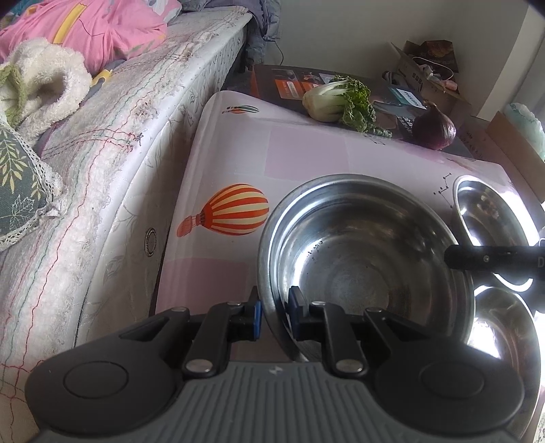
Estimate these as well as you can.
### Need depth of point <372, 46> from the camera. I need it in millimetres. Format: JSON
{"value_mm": 1244}

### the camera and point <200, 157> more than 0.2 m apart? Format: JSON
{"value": true}

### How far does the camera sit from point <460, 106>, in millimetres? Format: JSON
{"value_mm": 1095}

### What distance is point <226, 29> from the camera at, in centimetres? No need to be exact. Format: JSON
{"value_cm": 58}

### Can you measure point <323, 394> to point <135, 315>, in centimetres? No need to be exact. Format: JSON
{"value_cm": 31}

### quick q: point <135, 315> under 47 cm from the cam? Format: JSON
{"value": true}

